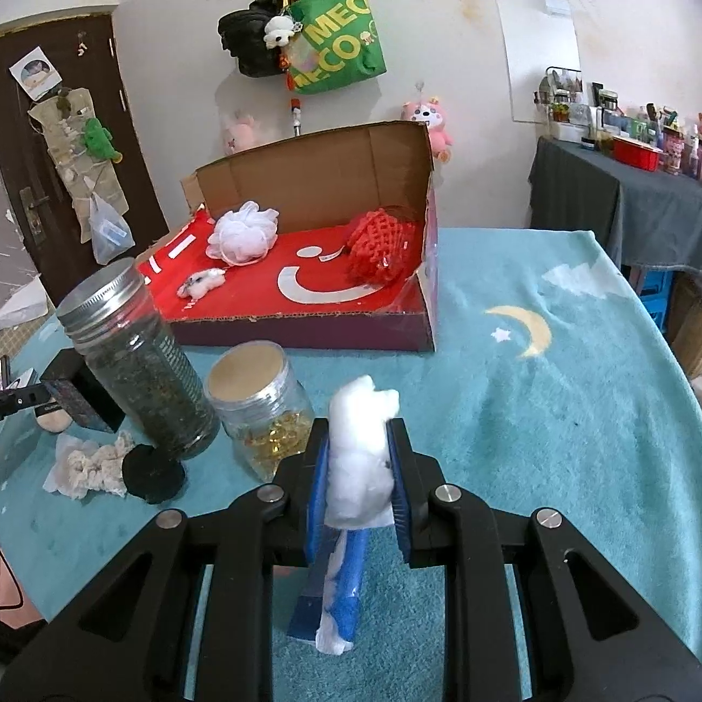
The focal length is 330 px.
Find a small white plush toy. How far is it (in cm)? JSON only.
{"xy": [203, 281], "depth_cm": 36.7}
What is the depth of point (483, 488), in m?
0.151
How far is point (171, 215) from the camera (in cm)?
154.5
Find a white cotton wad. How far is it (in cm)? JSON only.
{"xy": [359, 410], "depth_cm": 10.7}
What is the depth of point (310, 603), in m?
0.111
